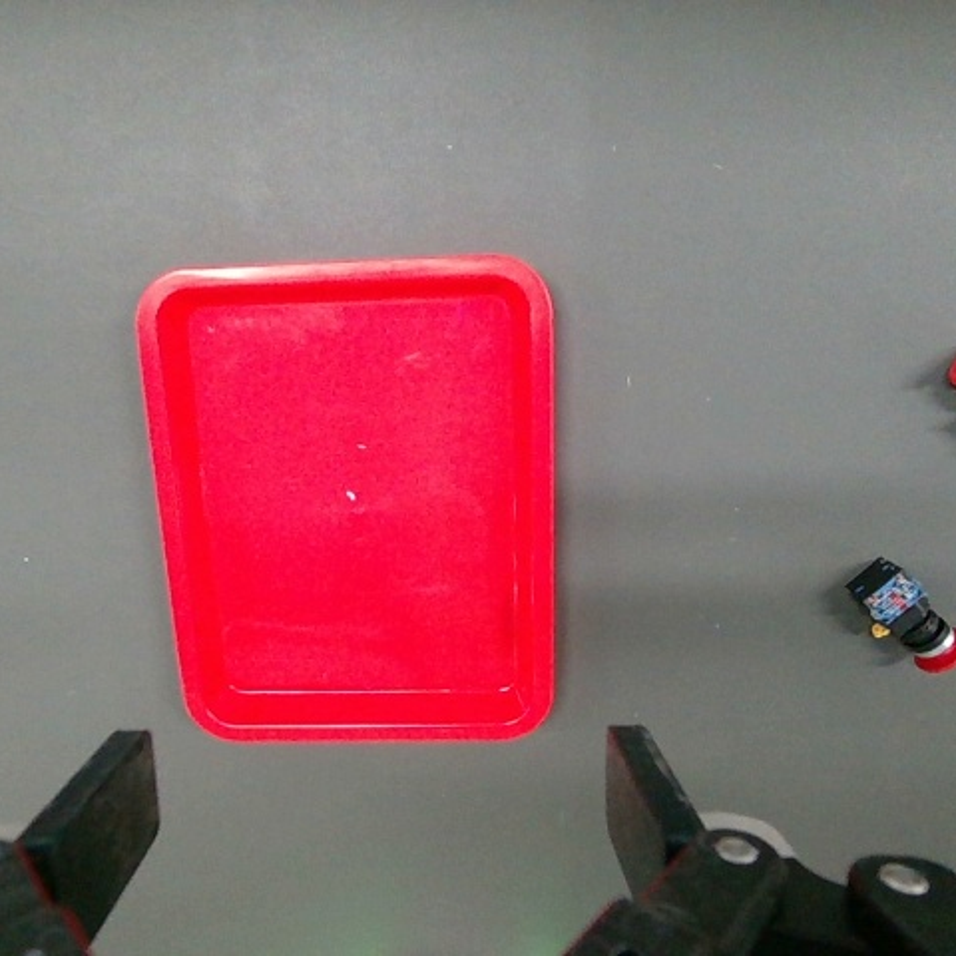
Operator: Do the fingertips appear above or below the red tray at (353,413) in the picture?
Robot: below
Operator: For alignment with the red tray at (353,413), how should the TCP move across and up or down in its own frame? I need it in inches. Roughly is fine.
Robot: left 2 in, up 3 in
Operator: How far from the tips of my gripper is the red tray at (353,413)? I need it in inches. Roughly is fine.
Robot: 15 in
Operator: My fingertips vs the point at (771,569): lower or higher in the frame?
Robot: lower
